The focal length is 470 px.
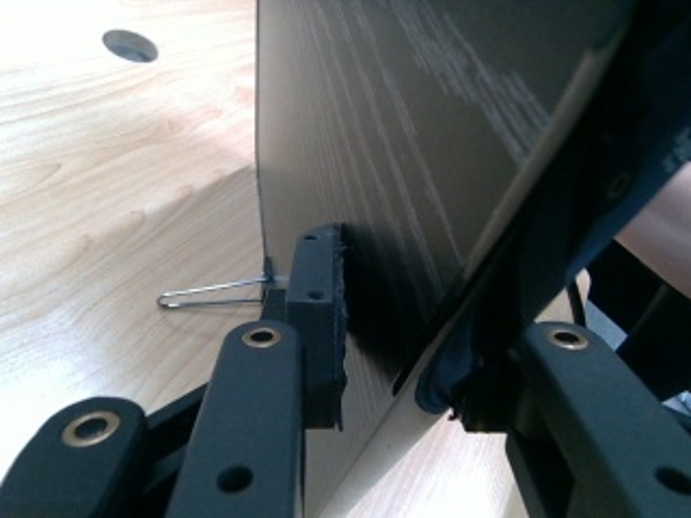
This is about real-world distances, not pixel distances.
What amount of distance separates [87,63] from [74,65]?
1.3cm

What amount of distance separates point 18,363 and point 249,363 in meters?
0.234

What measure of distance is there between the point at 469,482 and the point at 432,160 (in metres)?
0.312

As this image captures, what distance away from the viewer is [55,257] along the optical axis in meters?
0.282

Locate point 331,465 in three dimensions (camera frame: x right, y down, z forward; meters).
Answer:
(-0.004, 0.064, 0.146)

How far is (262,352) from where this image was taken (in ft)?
0.237

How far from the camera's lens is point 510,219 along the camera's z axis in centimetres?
5.3

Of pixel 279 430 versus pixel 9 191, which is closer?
pixel 279 430

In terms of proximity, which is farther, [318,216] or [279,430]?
[318,216]

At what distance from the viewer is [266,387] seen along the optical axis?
0.065 m

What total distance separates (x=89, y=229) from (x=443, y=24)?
0.300 meters

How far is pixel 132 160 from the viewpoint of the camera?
0.356m

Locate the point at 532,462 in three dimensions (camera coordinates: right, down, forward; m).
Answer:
(0.029, 0.032, 0.074)

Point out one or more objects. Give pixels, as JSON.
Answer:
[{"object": "thin metal wire", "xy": [214, 292]}]

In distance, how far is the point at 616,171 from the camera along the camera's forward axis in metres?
0.049

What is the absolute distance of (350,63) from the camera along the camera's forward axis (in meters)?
0.112

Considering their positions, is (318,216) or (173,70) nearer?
(318,216)

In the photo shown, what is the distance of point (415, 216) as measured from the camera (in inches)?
2.95
